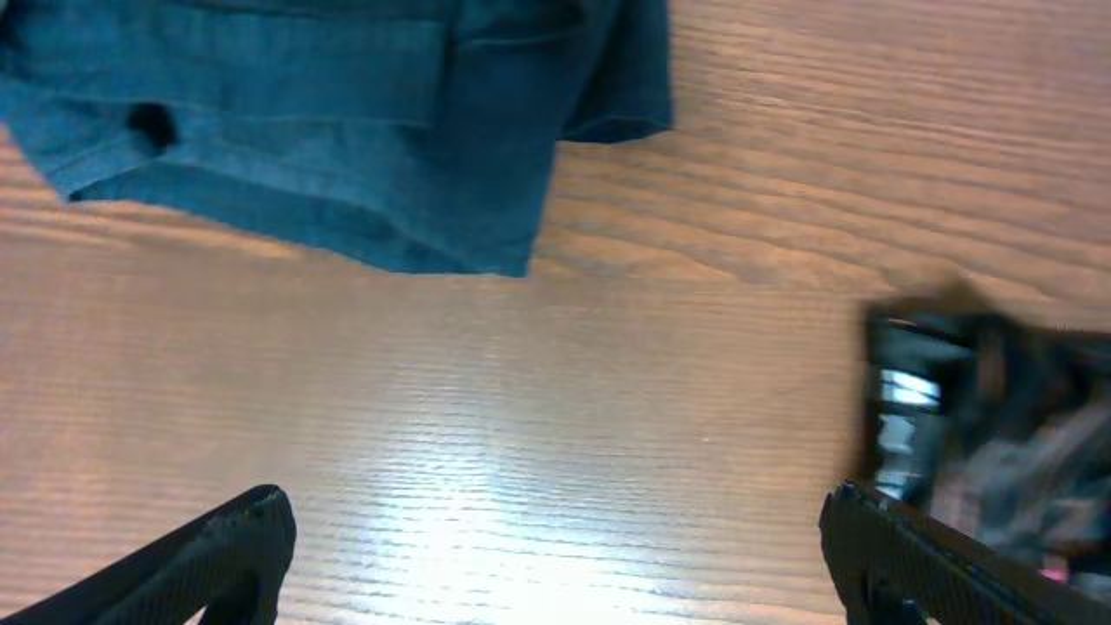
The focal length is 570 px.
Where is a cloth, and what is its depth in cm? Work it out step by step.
Location: (344, 124)
Edge pixels: (14, 138), (637, 138)
Apparent size = 637 − 14 = 623 px
True size ≈ 26.2 cm
Distance from the camera = focal length × true size ÷ apparent size = 570 × 26.2 ÷ 623 = 24.0 cm
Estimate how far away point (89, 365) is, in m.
0.269
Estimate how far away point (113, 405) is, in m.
0.270
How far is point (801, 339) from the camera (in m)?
0.300
